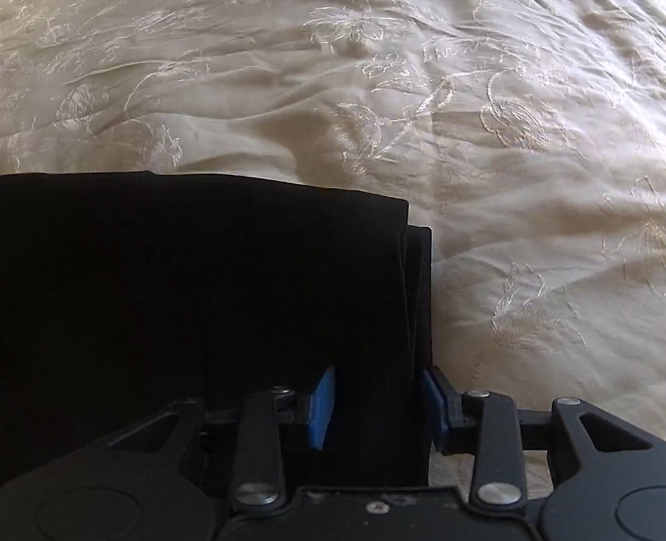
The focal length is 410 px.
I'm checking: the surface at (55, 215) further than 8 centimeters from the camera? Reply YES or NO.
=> YES
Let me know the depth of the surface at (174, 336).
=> approx. 15.0 centimeters
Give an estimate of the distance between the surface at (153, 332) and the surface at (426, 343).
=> approx. 10.4 centimeters
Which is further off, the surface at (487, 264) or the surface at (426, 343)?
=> the surface at (487, 264)
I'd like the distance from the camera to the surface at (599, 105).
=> approx. 23.0 centimeters
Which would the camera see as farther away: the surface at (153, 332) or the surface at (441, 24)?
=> the surface at (441, 24)
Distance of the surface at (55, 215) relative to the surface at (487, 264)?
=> approx. 20.3 centimeters
